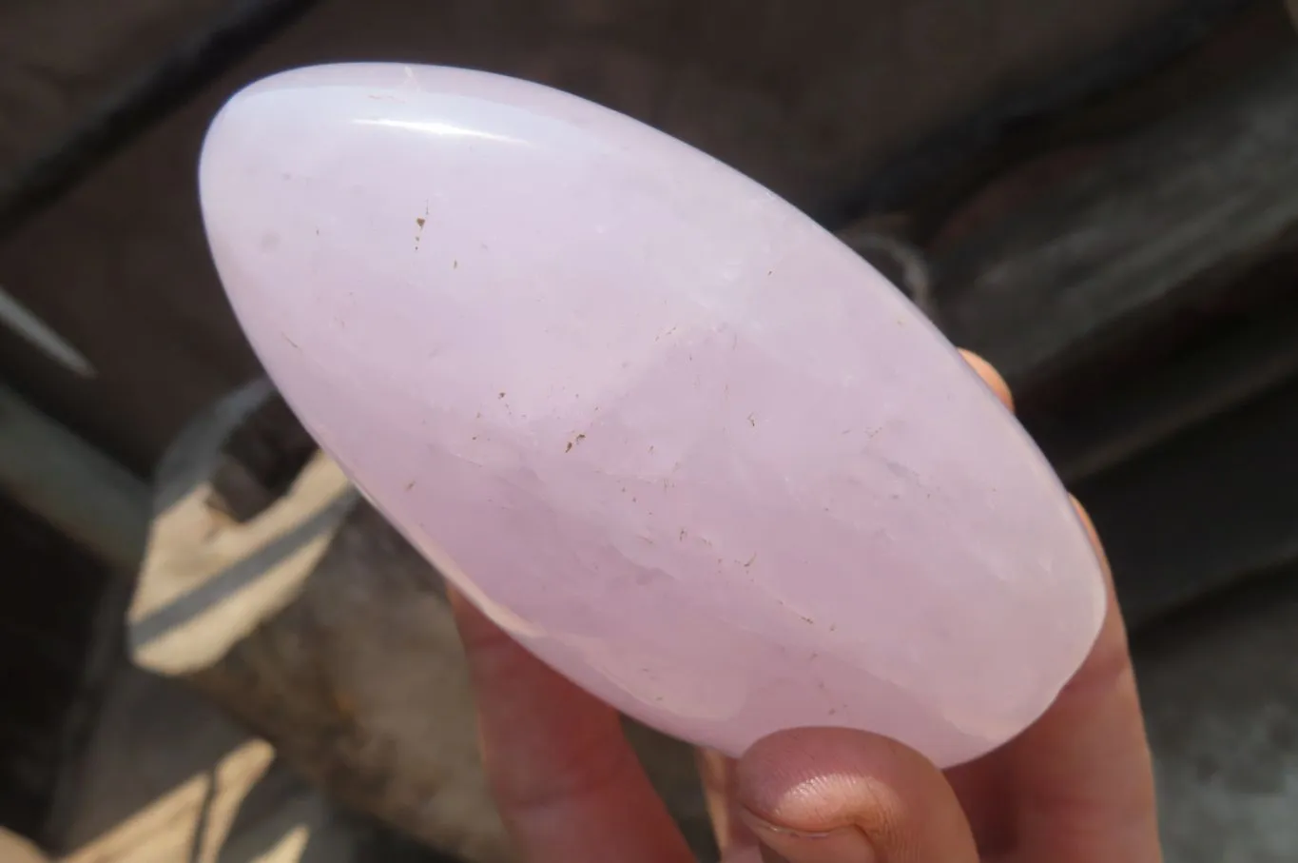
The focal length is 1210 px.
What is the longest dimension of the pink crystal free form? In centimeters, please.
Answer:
around 13.0 centimetres
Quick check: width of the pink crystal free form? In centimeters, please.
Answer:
around 6.4 centimetres
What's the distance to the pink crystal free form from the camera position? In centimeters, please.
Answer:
around 15.0 centimetres
